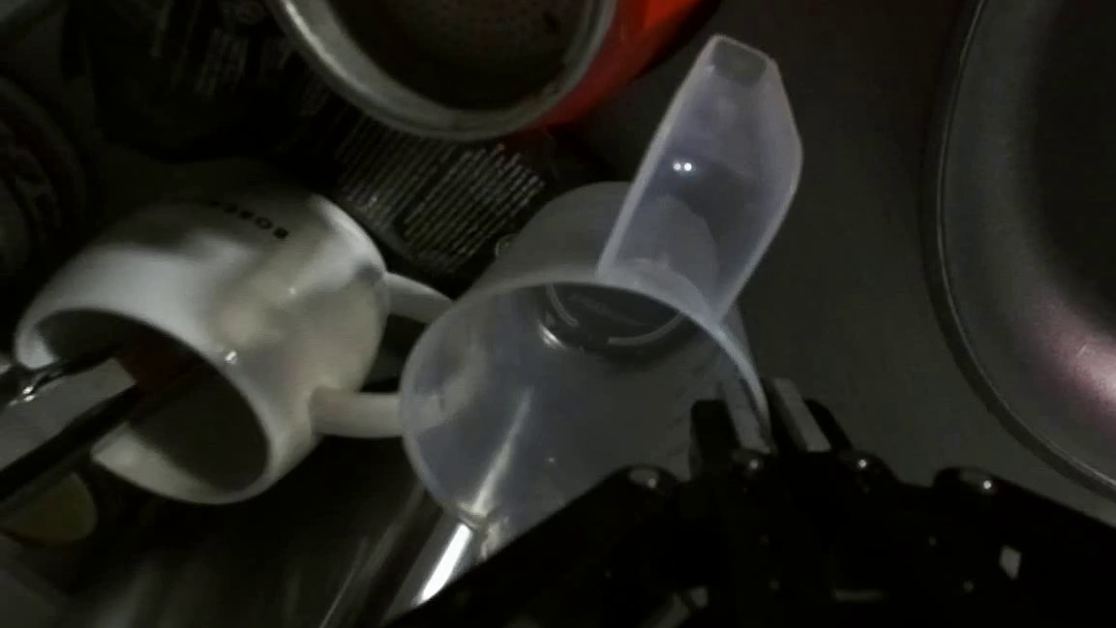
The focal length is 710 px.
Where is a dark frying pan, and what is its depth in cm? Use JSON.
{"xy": [1081, 209], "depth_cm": 23.8}
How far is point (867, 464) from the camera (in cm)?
12.8
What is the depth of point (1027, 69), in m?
0.214
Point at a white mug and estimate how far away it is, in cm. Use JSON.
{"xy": [243, 272], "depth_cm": 22.7}
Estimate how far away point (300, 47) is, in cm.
14.3
